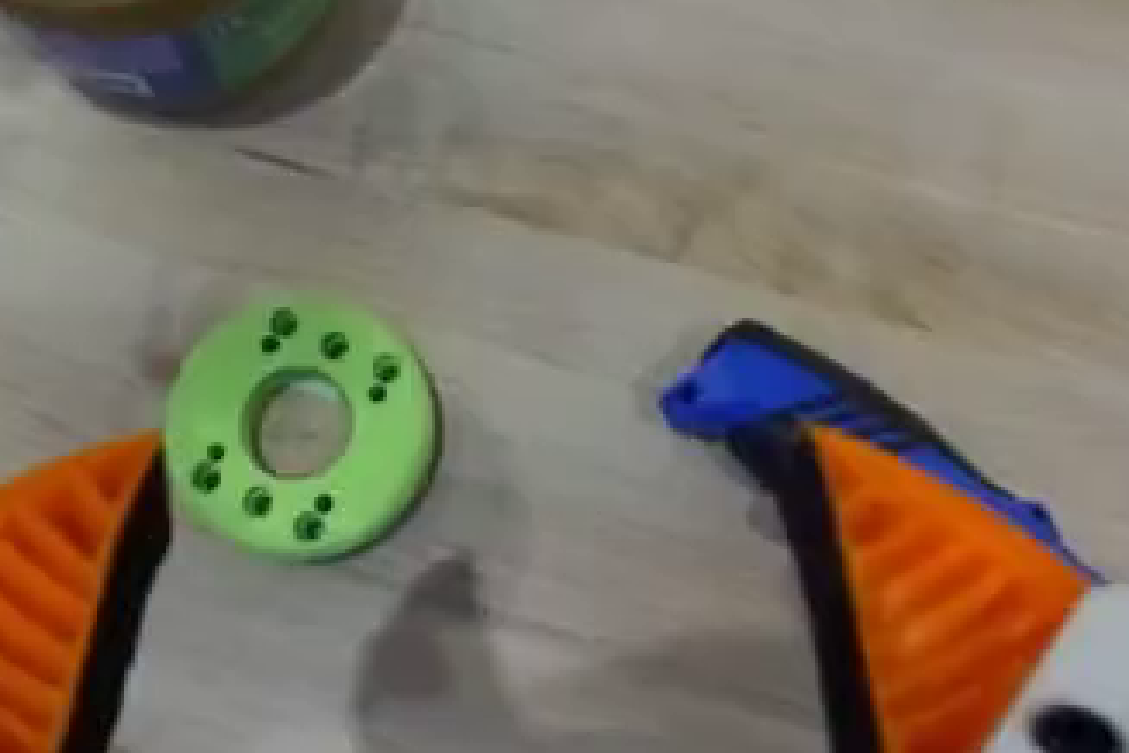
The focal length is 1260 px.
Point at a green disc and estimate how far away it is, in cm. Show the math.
Location: (284, 343)
Edge pixels: (167, 428), (436, 428)
Apparent size = 436 - 167 = 269 px
Physical size ~ 9.0 cm
Depth = focal length * physical size / apparent size = 1260 * 9.0 / 269 = 42.2 cm
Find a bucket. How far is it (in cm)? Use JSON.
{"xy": [163, 50], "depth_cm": 39.6}
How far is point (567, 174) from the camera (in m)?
0.450
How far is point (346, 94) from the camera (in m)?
0.464
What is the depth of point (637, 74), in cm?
45.6
